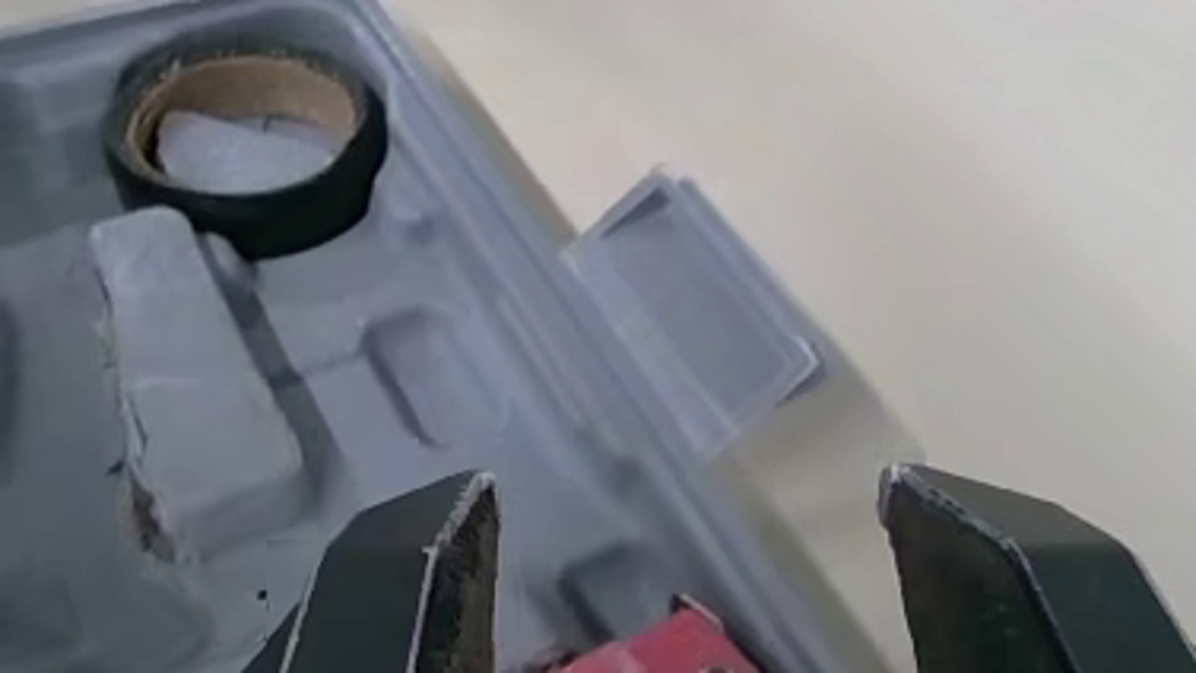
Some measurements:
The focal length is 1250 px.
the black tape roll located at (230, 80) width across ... 4.3 centimeters
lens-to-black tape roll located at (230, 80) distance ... 21.0 centimeters
